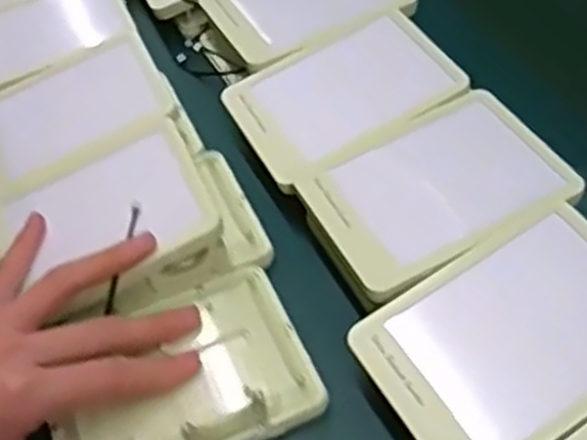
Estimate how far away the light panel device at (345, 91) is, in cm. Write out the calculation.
Opposite edges: (250, 145), (429, 40)
Actual size ≈ 13.4 cm
Size in pixels = sqrt((429 - 250)^2 + (145 - 40)^2) = 208 px
Focal length ≈ 810 px
Depth = focal length * actual size / size in pixels = 810 * 13.4 / 208 = 52.2 cm
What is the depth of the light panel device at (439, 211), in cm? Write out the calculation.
Opposite edges: (327, 250), (536, 136)
Actual size ≈ 13.4 cm
Size in pixels = sqrt((536 - 327)^2 + (250 - 136)^2) = 238 px
Depth = focal length * actual size / size in pixels = 810 * 13.4 / 238 = 45.6 cm
